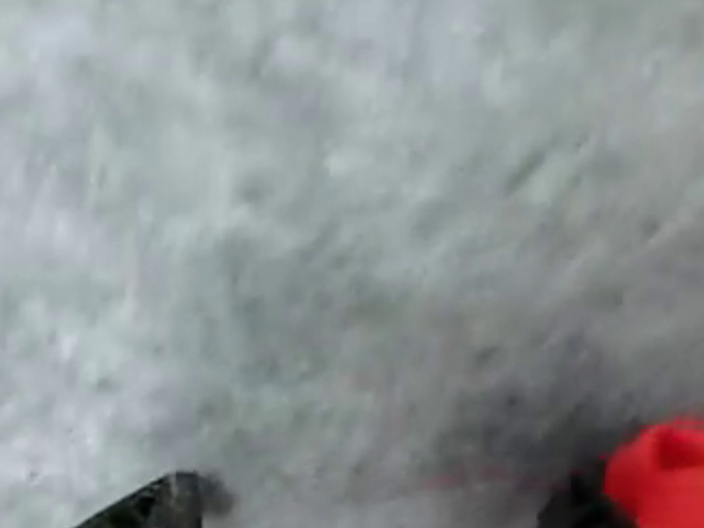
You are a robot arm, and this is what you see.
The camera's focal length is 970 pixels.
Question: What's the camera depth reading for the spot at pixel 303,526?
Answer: 5in

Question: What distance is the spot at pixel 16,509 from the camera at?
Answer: 5in

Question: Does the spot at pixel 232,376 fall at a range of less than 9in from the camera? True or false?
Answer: True

